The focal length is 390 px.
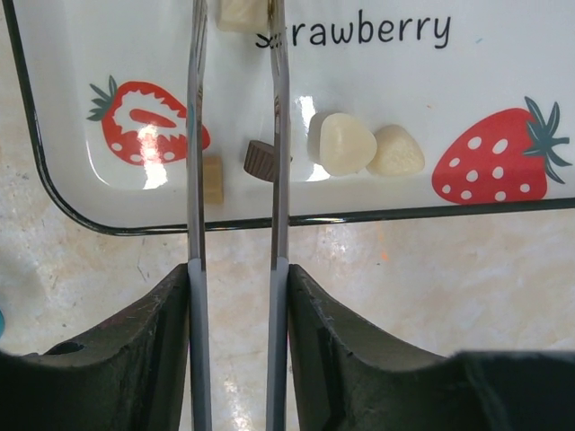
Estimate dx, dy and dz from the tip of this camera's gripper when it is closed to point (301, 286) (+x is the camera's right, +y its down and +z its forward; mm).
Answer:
(22, 0, -31)

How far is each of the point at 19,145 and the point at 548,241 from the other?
1.120 ft

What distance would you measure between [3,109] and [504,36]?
28.5cm

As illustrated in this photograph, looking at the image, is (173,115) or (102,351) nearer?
(102,351)

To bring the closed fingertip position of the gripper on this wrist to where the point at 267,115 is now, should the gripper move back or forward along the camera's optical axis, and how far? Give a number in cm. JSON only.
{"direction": "forward", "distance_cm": 7.4}

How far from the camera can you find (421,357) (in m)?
0.066

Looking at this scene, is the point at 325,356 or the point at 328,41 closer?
the point at 325,356

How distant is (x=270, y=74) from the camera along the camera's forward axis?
216 millimetres

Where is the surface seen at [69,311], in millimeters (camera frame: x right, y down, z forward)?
(-144, 63, 243)

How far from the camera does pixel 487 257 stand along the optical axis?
274mm

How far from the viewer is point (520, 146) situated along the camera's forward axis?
249 millimetres

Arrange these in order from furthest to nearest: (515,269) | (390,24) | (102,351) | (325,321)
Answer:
1. (515,269)
2. (390,24)
3. (325,321)
4. (102,351)

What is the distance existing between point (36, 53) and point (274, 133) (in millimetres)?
132

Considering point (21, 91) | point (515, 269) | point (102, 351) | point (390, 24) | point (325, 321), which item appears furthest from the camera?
point (515, 269)

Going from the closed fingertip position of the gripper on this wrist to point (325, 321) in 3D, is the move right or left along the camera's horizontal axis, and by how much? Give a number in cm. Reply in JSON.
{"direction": "right", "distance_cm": 2.7}

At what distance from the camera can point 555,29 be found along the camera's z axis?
0.758ft

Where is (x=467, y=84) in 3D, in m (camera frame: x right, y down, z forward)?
(0.103, -0.075, 0.233)

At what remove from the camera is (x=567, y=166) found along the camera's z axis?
0.256m

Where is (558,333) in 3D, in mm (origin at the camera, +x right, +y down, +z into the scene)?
(197, 87, 300)

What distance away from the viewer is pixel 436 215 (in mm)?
242

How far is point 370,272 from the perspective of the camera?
26.5 centimetres

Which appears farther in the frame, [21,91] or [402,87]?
[402,87]

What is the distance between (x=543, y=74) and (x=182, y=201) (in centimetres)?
22.2

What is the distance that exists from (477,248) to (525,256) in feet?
0.117

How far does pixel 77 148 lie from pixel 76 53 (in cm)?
5.1

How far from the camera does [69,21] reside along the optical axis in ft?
0.629

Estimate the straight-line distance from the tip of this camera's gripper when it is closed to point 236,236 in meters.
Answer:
0.098
